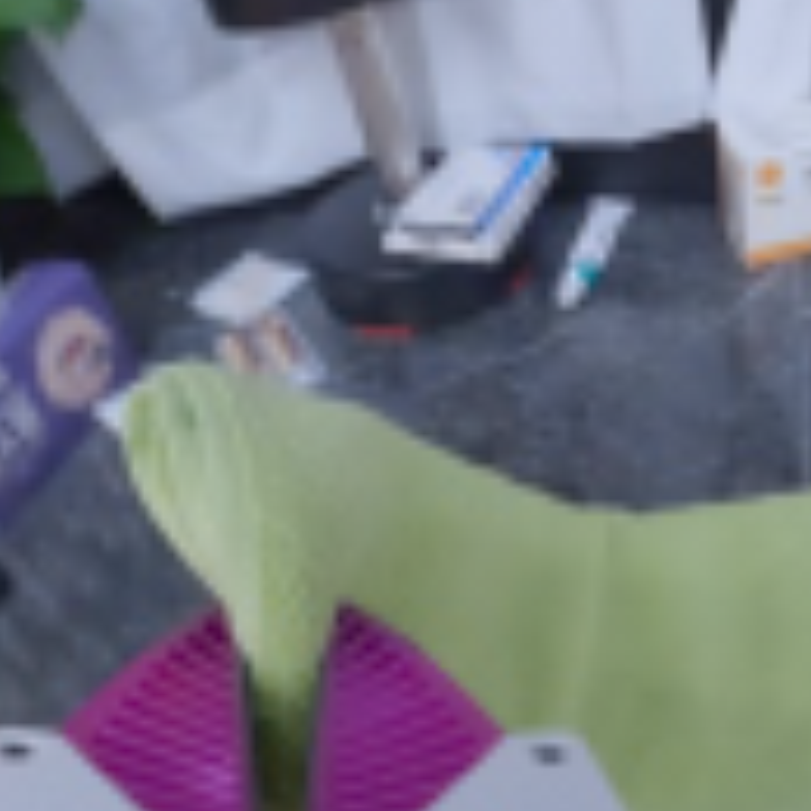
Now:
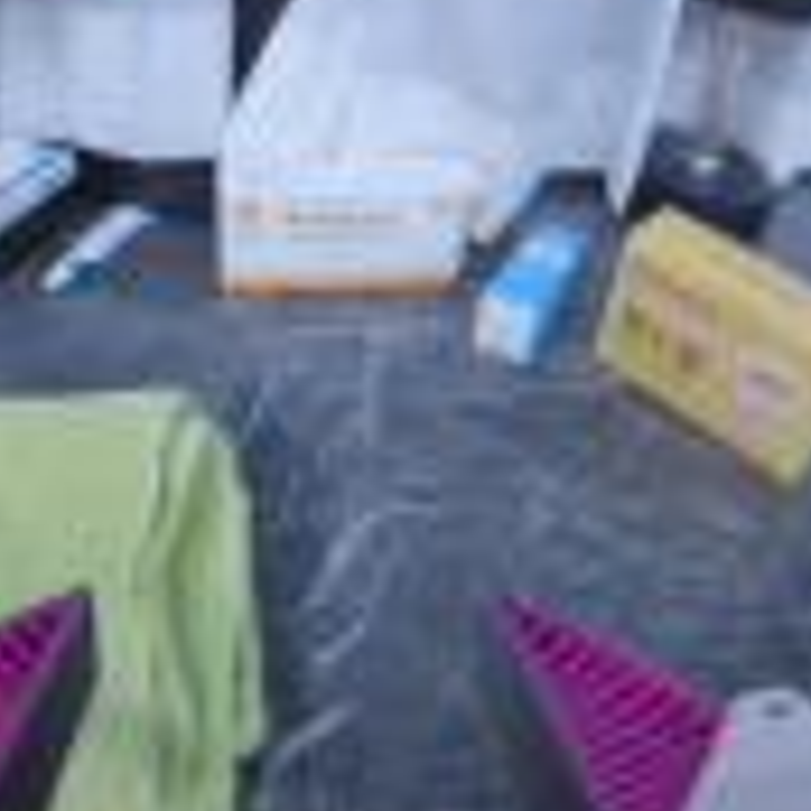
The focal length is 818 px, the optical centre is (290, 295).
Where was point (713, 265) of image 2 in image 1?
out of view
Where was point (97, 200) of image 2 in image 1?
[573, 198]
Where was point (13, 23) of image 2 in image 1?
[437, 19]
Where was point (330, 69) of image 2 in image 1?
[801, 5]
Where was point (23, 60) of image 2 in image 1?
[456, 59]
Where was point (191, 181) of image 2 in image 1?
[683, 155]
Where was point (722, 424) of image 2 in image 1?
out of view
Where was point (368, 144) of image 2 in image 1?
out of view
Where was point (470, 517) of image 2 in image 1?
out of view
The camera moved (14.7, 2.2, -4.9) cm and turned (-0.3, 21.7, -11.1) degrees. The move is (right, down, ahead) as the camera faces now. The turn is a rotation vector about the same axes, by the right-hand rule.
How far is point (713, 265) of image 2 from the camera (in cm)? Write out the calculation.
In image 1: out of view, so can't triangulate
Depth ~ 45.2 cm
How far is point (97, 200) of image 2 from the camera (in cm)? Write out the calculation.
In image 1: (573, 198)
Lens distortion: too large to triangulate
Depth ~ 66.3 cm
